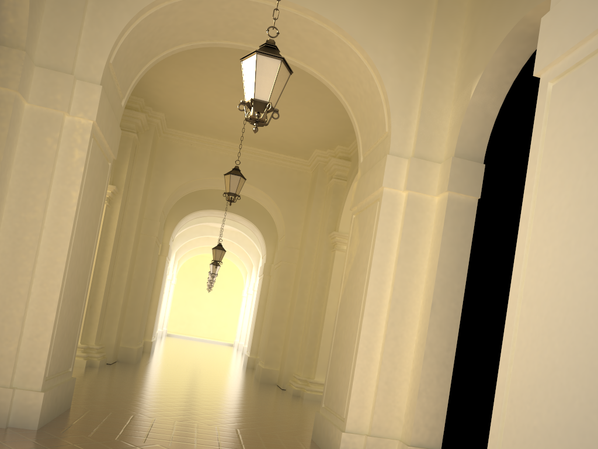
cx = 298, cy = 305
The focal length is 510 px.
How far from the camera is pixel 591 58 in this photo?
3099mm

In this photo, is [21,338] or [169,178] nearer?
[21,338]

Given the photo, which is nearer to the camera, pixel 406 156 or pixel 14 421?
pixel 14 421

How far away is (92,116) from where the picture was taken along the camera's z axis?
590 centimetres

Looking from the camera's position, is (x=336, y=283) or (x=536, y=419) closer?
(x=536, y=419)

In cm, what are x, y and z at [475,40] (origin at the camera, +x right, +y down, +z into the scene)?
(218, -328, 632)

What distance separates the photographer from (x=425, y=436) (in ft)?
20.3

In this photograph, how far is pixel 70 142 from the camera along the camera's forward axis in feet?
19.3

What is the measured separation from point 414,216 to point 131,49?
166 inches

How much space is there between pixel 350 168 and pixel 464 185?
7.32 m

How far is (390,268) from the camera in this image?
259 inches

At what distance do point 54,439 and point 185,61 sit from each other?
8.03 m

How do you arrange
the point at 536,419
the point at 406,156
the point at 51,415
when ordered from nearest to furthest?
the point at 536,419
the point at 51,415
the point at 406,156

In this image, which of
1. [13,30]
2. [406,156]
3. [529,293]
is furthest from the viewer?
[406,156]

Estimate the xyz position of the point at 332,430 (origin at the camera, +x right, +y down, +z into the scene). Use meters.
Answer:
(0.45, 1.65, 6.78)

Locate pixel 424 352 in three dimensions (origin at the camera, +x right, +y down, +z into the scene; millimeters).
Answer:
(1522, 566, 6213)

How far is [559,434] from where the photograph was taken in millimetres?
2778

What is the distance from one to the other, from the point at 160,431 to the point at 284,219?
9444 millimetres

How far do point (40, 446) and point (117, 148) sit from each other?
13.9ft

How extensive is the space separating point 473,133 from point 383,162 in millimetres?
1153

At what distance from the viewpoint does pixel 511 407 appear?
10.6ft

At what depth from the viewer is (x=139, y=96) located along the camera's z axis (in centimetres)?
1241

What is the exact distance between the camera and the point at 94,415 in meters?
6.92
